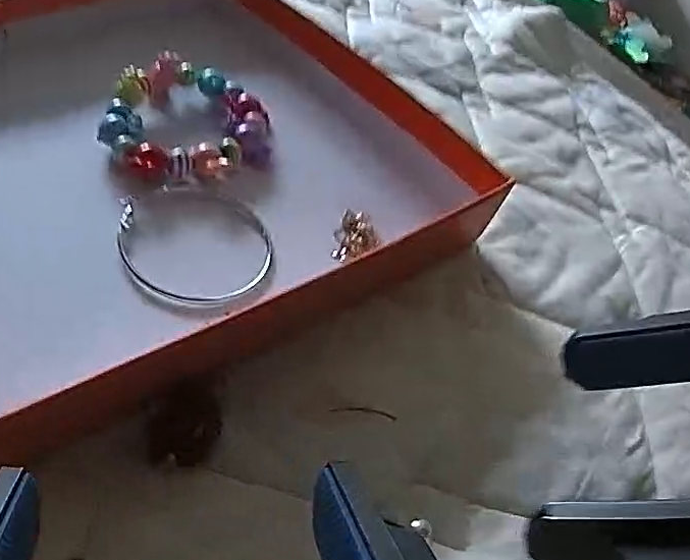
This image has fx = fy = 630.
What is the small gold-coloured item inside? The orange box or tray
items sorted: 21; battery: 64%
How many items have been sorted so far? 21 items have been sorted so far.
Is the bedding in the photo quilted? Yes, the bedding has a quilted surface.
depth of the white quilt seen at 634,177 relative to the orange tray seen at 440,228, how much more
(Unit: centimetres) About 14.6 centimetres.
How far do you reckon the white quilt seen at 634,177 is from pixel 516,295 in centimetres? About 17.8 centimetres.
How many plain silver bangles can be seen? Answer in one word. One
